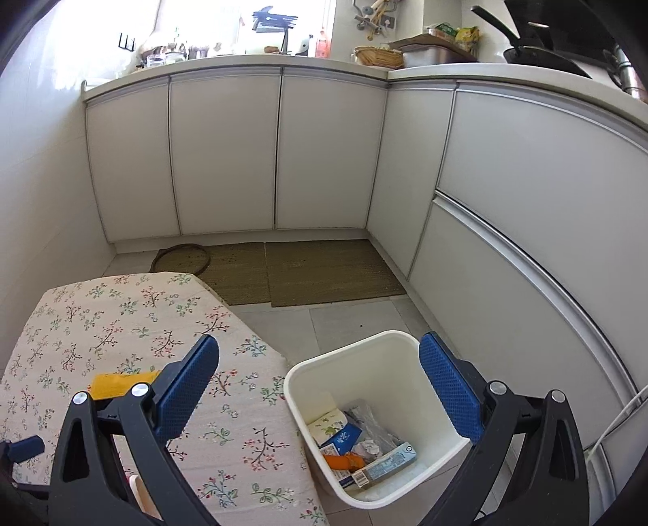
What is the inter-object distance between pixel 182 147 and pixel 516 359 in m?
1.158

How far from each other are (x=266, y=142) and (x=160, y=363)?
78.6 cm

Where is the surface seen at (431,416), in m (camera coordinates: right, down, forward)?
(0.193, 0.256, 0.341)

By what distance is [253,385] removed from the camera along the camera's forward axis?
0.970 ft

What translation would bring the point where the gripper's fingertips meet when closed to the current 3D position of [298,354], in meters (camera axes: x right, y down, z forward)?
(-0.056, 0.199, 0.525)

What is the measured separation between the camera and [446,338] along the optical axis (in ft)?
2.129

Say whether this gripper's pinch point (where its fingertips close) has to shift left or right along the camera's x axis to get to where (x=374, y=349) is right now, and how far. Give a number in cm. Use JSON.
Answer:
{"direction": "right", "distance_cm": 8.9}

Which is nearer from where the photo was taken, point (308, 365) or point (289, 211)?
point (308, 365)

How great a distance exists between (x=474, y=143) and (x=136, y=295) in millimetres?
795

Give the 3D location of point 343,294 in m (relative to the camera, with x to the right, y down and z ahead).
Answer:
(0.086, 0.092, 0.870)

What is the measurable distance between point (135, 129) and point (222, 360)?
894mm

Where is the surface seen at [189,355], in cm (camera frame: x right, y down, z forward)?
(-5.2, 3.5, 8.6)

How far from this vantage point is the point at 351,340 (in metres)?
0.708

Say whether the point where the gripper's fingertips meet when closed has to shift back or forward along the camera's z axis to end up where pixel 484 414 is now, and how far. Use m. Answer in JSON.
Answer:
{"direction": "back", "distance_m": 0.073}

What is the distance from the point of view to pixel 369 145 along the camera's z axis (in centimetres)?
89.2

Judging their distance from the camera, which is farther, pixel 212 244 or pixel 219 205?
pixel 212 244

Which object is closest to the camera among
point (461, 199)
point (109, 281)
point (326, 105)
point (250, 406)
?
point (250, 406)

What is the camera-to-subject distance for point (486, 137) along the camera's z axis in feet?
1.353

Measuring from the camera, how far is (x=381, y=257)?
1.078 meters

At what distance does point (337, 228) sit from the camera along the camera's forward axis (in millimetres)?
1097

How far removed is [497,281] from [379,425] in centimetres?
41.1

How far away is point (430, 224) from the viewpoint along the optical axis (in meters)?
0.670

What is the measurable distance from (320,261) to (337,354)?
68.3 centimetres

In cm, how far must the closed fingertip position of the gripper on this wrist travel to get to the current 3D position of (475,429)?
9.0

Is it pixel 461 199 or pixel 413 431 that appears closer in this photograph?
pixel 413 431

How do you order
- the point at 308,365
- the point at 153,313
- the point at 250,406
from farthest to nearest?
1. the point at 153,313
2. the point at 308,365
3. the point at 250,406

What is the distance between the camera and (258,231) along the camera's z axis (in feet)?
3.387
